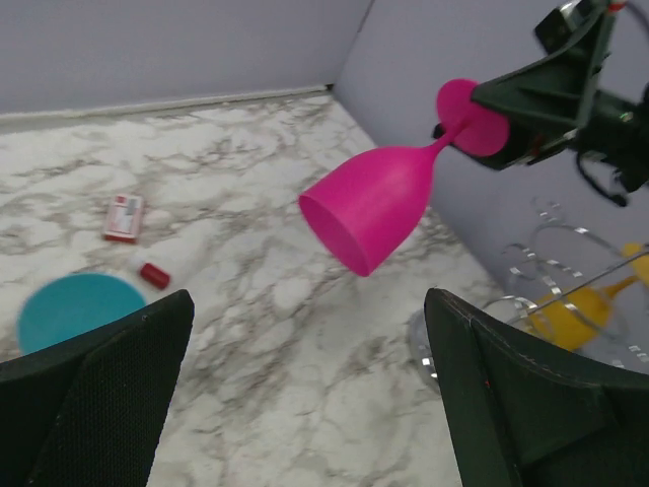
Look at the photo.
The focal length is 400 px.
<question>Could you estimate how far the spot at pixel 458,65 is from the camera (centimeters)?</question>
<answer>The spot at pixel 458,65 lies at roughly 72.4 centimeters from the camera.</answer>
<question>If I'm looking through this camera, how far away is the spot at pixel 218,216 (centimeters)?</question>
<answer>Along the camera's viewing axis, the spot at pixel 218,216 is 58.1 centimeters out.</answer>
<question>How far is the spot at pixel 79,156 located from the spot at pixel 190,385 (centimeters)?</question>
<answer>The spot at pixel 79,156 and the spot at pixel 190,385 sit about 35.2 centimeters from each other.</answer>
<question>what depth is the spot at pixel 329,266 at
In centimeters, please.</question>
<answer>The camera is separated from the spot at pixel 329,266 by 61.2 centimeters.</answer>
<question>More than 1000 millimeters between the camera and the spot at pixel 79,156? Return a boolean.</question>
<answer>false</answer>
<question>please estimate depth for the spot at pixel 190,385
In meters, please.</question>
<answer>The camera is separated from the spot at pixel 190,385 by 0.437 meters.</answer>
